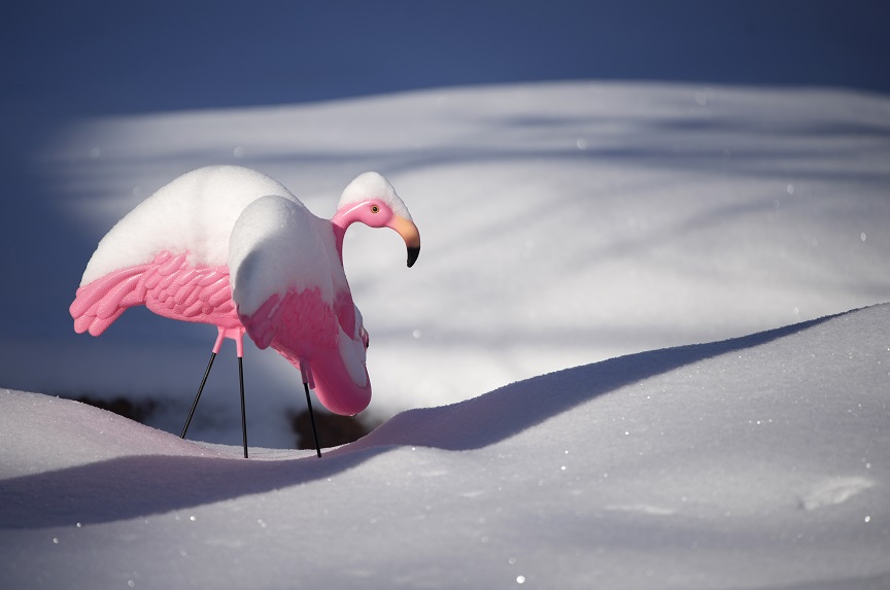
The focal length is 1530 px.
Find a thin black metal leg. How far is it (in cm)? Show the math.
Pixel: (242, 406)
Edge pixels: (239, 356), (245, 458)
Apparent size = √((245 - 239)² + (458 - 356)²) = 102 px
Physical size ≈ 15.5 cm
Distance from the camera = focal length × physical size / apparent size = 1530 × 15.5 / 102 = 232.5 cm
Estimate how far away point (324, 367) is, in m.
2.294
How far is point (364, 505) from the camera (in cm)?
185.0
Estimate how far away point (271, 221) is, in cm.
209.0
